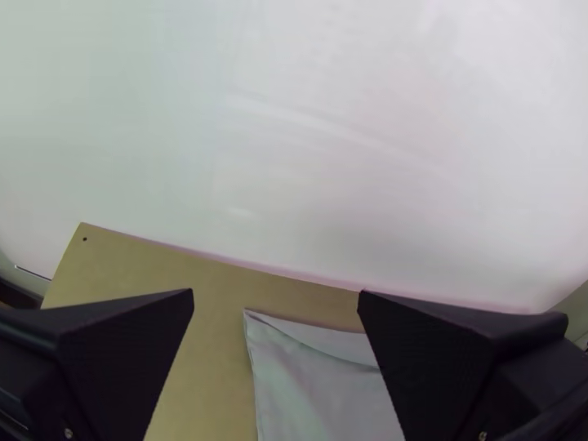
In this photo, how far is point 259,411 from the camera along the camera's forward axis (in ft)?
0.952

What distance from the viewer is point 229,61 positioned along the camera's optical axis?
0.207 metres

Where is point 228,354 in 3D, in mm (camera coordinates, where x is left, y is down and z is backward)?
(82, 171, -326)

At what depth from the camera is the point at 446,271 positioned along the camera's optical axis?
448mm

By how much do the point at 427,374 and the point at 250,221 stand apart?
31.6 cm

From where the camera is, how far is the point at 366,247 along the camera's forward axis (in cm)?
39.6

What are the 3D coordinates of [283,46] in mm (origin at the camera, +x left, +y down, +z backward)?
(6, -142, -198)

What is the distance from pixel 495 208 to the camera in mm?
330

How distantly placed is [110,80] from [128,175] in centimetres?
12.5

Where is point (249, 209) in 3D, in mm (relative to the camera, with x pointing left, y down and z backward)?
(54, -14, -344)

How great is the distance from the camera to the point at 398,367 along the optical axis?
0.075m

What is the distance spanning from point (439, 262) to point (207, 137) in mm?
398

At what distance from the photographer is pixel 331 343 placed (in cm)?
38.2

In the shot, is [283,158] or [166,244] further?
[166,244]

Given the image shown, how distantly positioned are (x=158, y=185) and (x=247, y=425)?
1.038ft

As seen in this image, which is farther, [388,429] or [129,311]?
[388,429]

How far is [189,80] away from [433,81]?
8.65 inches

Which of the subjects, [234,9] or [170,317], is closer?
[170,317]

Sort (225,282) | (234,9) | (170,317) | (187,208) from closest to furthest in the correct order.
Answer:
(170,317) < (234,9) < (187,208) < (225,282)

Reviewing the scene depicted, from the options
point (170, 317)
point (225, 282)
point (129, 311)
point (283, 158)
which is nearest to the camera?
point (129, 311)

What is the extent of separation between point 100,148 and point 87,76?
9.3 cm

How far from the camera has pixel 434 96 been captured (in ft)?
0.733

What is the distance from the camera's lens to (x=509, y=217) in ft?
1.127
